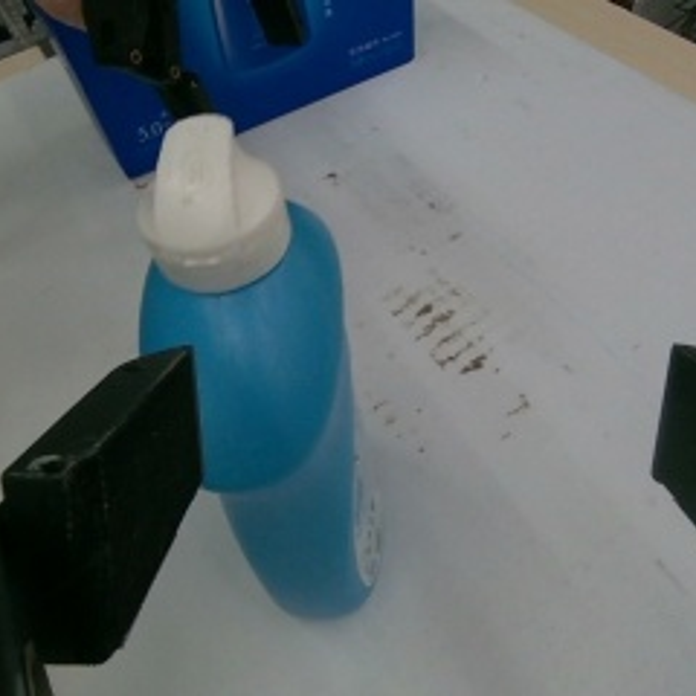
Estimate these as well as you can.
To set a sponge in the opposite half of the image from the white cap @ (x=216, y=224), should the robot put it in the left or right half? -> Right
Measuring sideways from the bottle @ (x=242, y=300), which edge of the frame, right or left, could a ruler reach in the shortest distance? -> Left
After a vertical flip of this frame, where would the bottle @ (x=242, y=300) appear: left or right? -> Left
